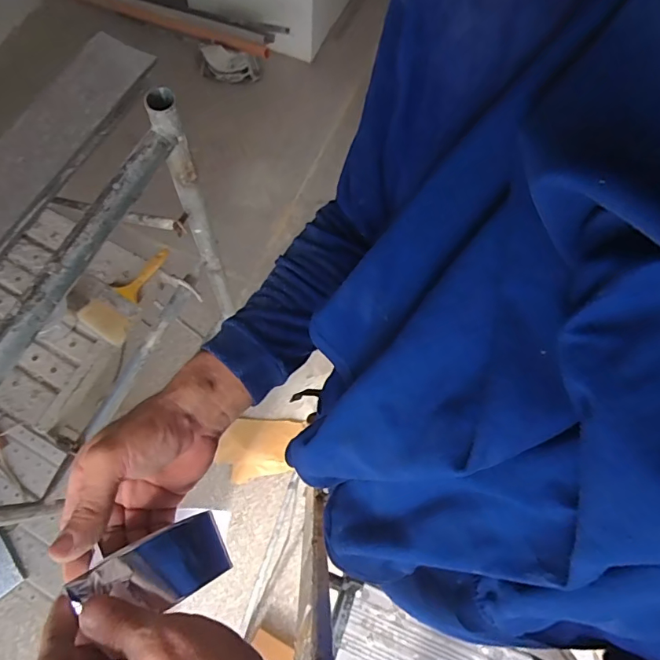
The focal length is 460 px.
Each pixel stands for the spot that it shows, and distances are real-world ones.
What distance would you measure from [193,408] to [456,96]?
0.27m

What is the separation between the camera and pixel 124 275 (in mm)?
950

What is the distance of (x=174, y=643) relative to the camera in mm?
236

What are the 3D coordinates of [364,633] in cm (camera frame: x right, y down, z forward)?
(3.9, 35.5, 54.7)

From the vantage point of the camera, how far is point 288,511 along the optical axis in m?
1.36

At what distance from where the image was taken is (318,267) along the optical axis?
0.40 m

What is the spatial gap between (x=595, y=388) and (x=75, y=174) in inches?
45.34

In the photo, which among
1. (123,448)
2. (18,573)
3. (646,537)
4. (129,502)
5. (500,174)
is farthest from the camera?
(18,573)

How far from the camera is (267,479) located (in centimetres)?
208.0

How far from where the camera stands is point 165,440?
321 mm

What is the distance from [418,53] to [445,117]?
0.104 ft

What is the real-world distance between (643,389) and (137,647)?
26.4 centimetres

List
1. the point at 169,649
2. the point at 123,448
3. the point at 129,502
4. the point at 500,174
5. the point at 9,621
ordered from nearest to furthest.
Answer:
the point at 500,174 < the point at 169,649 < the point at 123,448 < the point at 129,502 < the point at 9,621

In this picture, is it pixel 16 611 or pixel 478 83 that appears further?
pixel 16 611

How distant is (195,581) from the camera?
0.32m

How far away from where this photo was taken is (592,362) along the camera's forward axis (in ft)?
0.48

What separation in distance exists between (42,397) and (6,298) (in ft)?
0.77

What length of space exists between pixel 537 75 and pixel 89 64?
1263mm

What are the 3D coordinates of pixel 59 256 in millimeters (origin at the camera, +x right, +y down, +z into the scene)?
(-329, -89, 536)

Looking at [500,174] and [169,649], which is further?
[169,649]

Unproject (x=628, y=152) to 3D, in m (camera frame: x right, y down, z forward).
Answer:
(0.077, -0.046, 0.123)

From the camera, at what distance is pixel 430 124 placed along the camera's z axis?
0.22 m

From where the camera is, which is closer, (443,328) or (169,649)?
(443,328)
